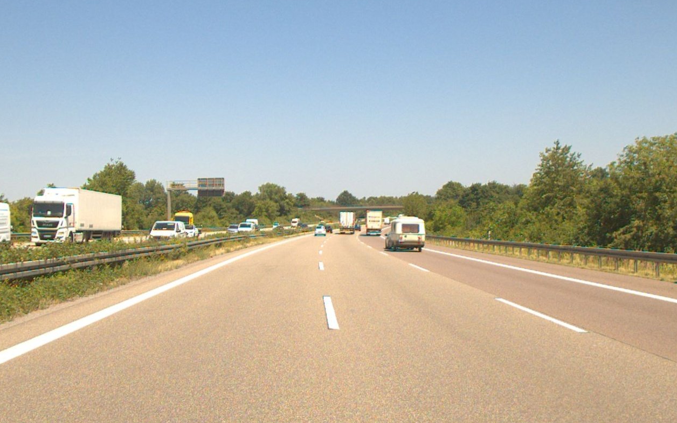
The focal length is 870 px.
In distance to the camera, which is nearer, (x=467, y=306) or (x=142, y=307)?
(x=142, y=307)

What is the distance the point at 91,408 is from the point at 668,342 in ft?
26.5

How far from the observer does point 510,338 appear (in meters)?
12.2

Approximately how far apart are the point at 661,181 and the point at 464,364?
117 ft

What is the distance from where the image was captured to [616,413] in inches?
288

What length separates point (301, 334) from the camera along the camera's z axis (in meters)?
12.1

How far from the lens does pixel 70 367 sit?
9.21 m

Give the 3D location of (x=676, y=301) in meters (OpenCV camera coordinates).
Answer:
(7.30, 1.85, 19.02)

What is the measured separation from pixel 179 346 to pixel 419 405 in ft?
14.0

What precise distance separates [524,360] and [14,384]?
562 cm

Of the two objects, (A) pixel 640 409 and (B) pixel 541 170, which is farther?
(B) pixel 541 170

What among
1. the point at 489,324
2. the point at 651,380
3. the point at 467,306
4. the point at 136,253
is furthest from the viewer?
the point at 136,253

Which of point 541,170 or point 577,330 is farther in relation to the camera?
point 541,170

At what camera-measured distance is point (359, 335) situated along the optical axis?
1250cm

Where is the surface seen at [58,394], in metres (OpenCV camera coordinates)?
(-2.55, 1.59, 7.84)

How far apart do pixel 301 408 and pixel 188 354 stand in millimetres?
3264

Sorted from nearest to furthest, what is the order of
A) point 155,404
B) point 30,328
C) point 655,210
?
point 155,404 < point 30,328 < point 655,210

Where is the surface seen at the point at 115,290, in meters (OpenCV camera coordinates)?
(-5.41, 1.82, 20.96)

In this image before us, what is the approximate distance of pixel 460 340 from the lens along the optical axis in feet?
38.8

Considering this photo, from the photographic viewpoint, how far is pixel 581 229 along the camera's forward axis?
4902 cm

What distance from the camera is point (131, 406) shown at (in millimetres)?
7314

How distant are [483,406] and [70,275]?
15.1m

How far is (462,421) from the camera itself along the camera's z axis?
694cm
